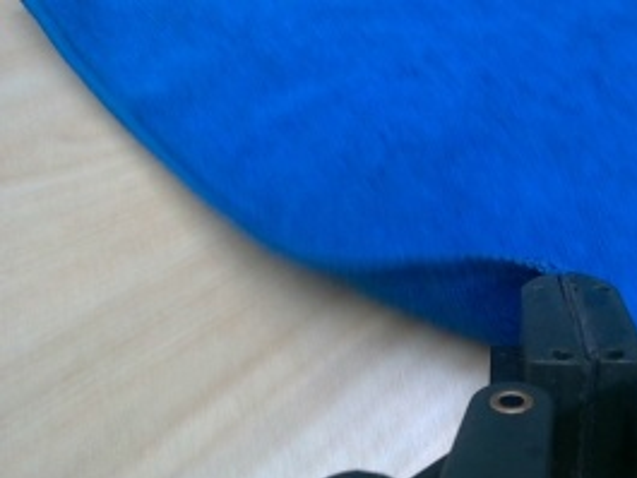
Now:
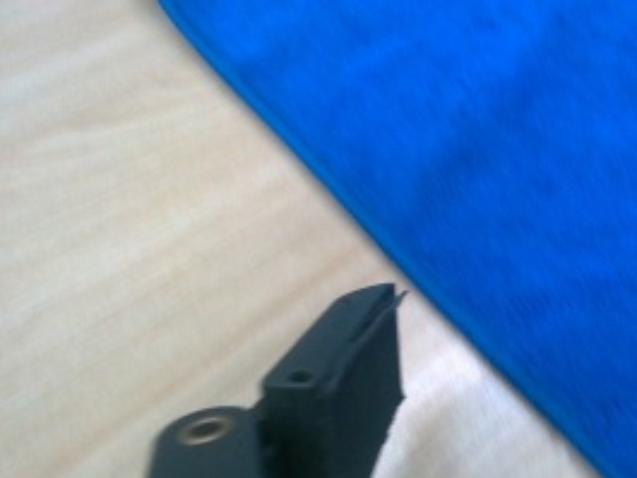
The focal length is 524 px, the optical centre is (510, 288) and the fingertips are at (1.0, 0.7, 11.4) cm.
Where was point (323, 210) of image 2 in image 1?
[255, 286]
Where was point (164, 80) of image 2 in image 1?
[67, 135]
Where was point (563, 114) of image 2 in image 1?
[488, 171]
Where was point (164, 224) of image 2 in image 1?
[66, 305]
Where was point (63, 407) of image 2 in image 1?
out of view
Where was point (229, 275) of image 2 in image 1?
[146, 364]
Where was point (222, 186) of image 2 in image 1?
[137, 259]
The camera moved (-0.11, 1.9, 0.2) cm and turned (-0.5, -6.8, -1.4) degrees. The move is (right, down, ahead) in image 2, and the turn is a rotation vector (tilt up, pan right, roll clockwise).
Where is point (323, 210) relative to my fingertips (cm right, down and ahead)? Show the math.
Same point in image 1: (255, 286)
Lens distortion: small
With the camera's turn undone = (255, 286) rotated by (0.5, 6.8, 1.4) degrees = (328, 276)
Disparity in y = 276 − 210 = 66 px
Pixels from centre = 276 − 288 = -12 px
Depth = (focal length × move down − pixels from centre × move ahead) ÷ disparity = (524 × 1.9 − (-12) × 0.2) ÷ 66 = (995.6 − (-2.4)) ÷ 66 = 998 ÷ 66 = 15.1 cm
Right of the camera = (x − centre x) × depth ÷ focal length = (323 − 510) × 15.1 ÷ 524 = -5.4 cm
Down from the camera = (y − centre y) × depth ÷ focal length = (210 − 288) × 15.1 ÷ 524 = -2.2 cm
From the fingertips = (right, down, depth) − fingertips = (-5.4, -2.2, 15.1) − (1.0, 0.7, 11.4) = (-6.4, -2.9, 3.7) cm
Is that point where the fingertips would close? no
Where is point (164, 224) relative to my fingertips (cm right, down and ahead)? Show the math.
Same point in image 1: (66, 305)
Lens distortion: small
With the camera's turn undone = (66, 305) rotated by (0.5, 6.8, 1.4) degrees = (163, 290)
Disparity in y = 290 − 224 = 66 px
Pixels from centre = 290 − 288 = 2 px
Depth = (focal length × move down − pixels from centre × move ahead) ÷ disparity = (524 × 1.9 − 2 × 0.2) ÷ 66 = (995.6 − 0.4) ÷ 66 = 995.2 ÷ 66 = 15.1 cm
Right of the camera = (x − centre x) × depth ÷ focal length = (164 − 510) × 15.1 ÷ 524 = -10.0 cm
Down from the camera = (y − centre y) × depth ÷ focal length = (224 − 288) × 15.1 ÷ 524 = -1.8 cm
From the fingertips = (right, down, depth) − fingertips = (-10.0, -1.8, 15.1) − (1.0, 0.7, 11.4) = (-11.0, -2.5, 3.7) cm
Is that point where the fingertips would close? no
